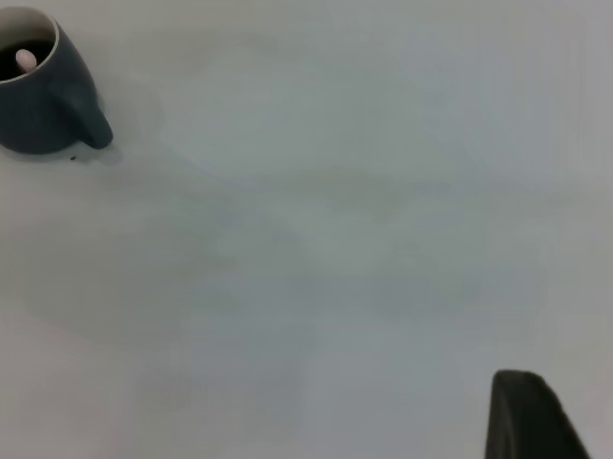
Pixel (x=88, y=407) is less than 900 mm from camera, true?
yep
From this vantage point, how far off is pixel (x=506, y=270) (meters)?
approx. 0.520 m
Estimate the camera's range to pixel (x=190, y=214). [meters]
approx. 0.543 m
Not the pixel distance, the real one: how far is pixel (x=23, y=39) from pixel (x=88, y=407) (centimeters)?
approx. 28.7 cm
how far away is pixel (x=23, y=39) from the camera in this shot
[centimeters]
approx. 54.2 cm
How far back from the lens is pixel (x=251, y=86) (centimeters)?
approx. 60.4 cm
